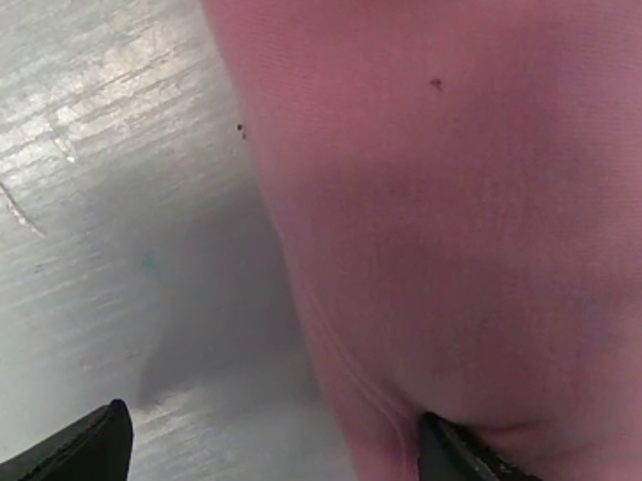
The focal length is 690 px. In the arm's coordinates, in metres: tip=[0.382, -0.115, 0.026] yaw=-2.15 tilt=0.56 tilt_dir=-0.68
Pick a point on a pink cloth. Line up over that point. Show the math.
Pink cloth: pixel (457, 82)
Going straight down, the gripper lands at: (271, 398)
Error right in the image ≈ 0.036 m
Error up in the image ≈ 0.070 m
Image right, in the arm's axes = (cos(yaw), sin(yaw)) = (cos(-2.15), sin(-2.15)) = (-0.547, -0.837)
Image up, in the arm's axes = (-sin(yaw), cos(yaw)) = (0.837, -0.547)
Move = error right * image right + error up * image up = 0.036 * (-0.547, -0.837) + 0.070 * (0.837, -0.547) = (0.039, -0.068) m
New position = tip + move = (0.382, -0.115) + (0.039, -0.068) = (0.421, -0.183) m
Distance to move = sqrt(0.039^2 + (-0.068)^2) = 0.078 m
Lined up before moving (within 0.02 m)? 0.078 >= 0.02, so no
